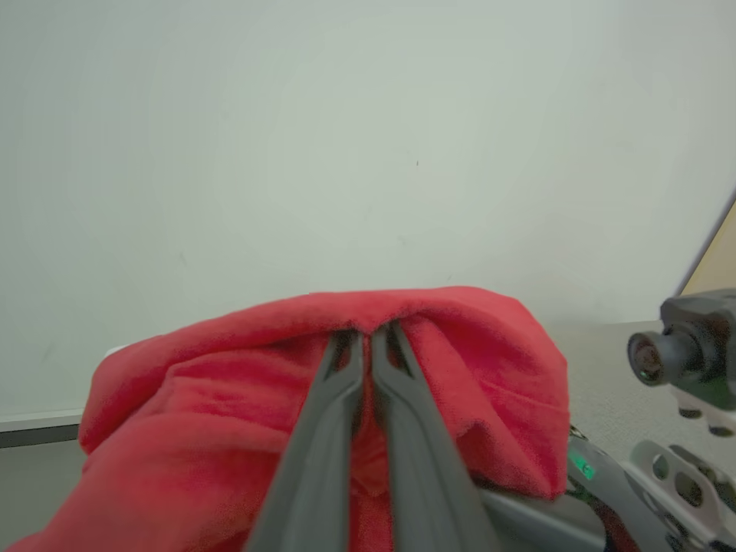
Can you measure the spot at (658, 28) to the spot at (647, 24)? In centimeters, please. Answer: Approx. 3.9 centimeters
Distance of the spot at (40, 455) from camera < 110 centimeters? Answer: Yes
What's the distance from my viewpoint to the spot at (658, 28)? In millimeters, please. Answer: Approx. 847 millimeters
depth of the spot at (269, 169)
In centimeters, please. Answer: Approx. 62.0 centimeters
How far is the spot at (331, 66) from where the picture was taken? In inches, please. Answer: Approx. 23.7 inches
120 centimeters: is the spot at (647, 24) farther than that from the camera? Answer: No
